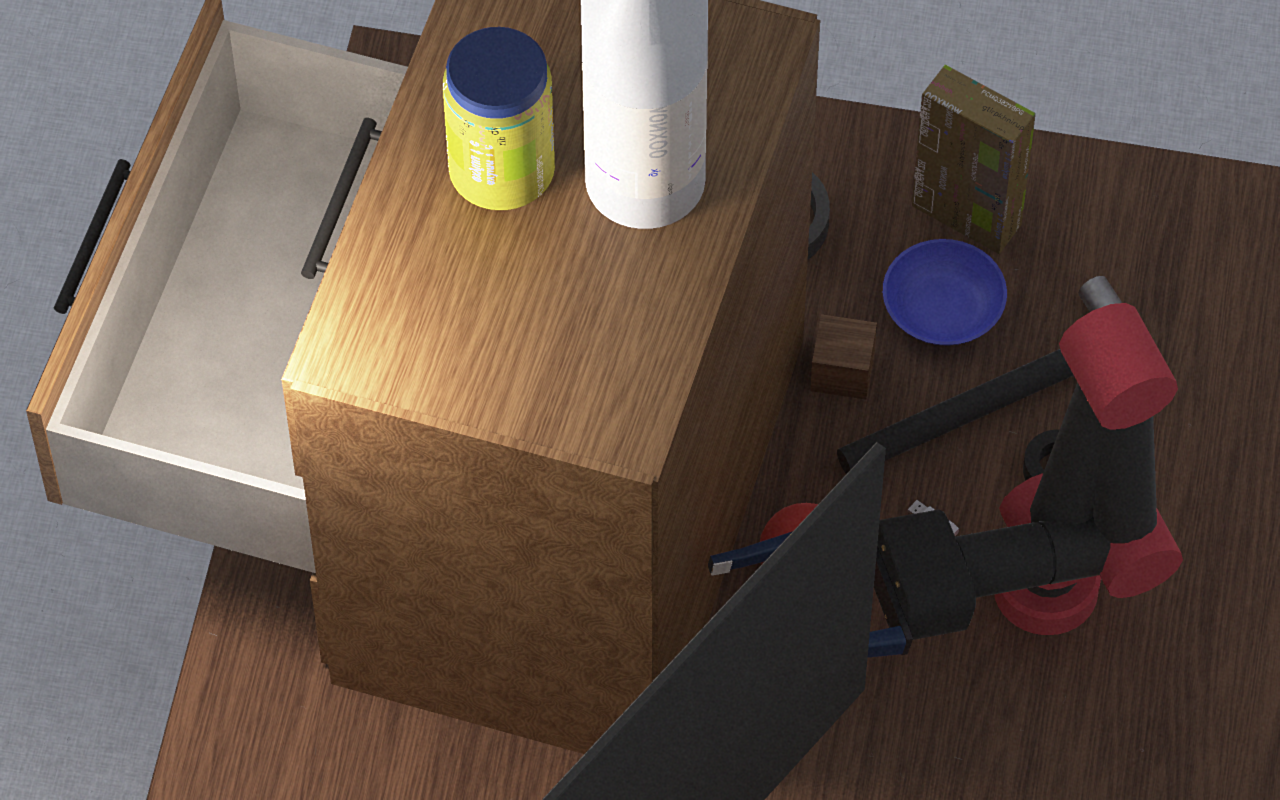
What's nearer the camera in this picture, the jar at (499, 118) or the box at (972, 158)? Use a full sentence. Of the jar at (499, 118) and the box at (972, 158), the lower depth value goes to the jar.
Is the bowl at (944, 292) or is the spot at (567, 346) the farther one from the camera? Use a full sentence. In this photo, of the bowl at (944, 292) and the spot at (567, 346), the more distant one is the bowl at (944, 292).
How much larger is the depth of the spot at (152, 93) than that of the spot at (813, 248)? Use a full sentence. Relative to the spot at (813, 248), the spot at (152, 93) is further back by 0.90 m.
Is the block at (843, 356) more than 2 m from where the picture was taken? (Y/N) Y
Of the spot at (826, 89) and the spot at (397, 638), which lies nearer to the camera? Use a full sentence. Of the spot at (826, 89) and the spot at (397, 638), the shallower in depth is the spot at (397, 638).
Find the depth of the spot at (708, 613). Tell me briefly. The depth at the spot at (708, 613) is 3.65 m.
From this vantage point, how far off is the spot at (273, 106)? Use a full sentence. The estimated depth of the spot at (273, 106) from the camera is 3.70 m.
